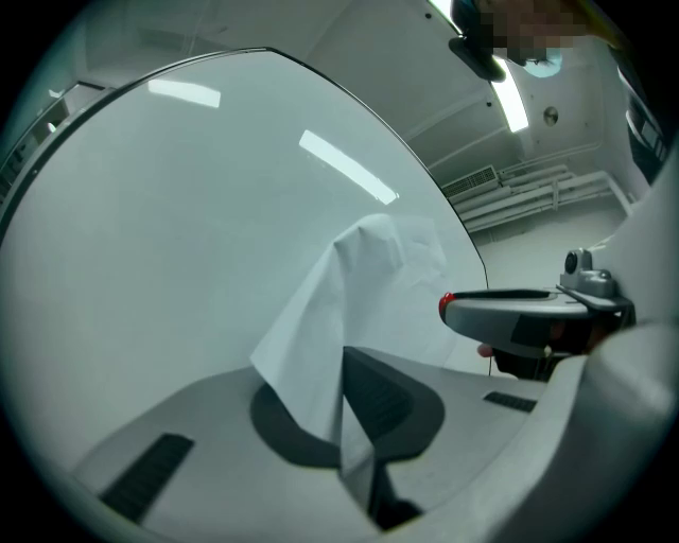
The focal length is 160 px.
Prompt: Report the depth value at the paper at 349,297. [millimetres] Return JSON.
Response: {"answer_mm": 129}

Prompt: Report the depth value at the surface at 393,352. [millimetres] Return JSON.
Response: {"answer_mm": 140}

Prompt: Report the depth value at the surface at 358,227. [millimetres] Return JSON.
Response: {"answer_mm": 145}

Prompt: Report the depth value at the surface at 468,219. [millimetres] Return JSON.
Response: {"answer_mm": 1639}

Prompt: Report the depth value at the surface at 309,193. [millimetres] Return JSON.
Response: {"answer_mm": 119}

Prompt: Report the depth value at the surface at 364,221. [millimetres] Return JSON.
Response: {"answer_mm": 150}

